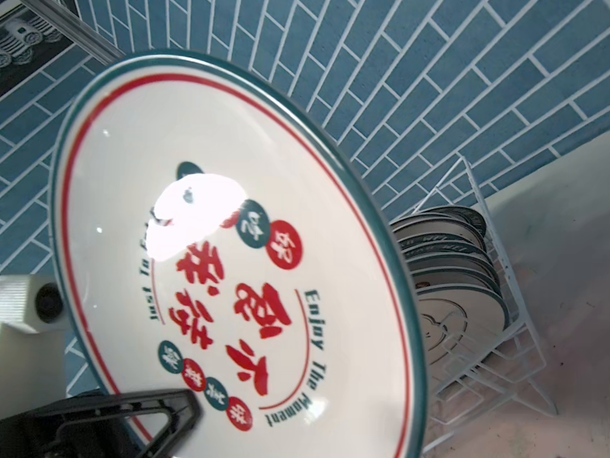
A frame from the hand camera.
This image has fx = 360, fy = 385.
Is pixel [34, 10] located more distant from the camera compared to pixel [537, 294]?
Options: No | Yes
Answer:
Yes
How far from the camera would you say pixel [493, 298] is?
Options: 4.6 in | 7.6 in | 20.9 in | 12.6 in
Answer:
12.6 in
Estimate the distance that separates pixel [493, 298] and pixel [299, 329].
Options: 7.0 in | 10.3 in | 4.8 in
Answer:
10.3 in
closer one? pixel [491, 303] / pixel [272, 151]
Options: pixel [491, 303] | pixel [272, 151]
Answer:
pixel [272, 151]
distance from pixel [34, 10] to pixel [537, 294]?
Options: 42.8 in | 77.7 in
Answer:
42.8 in
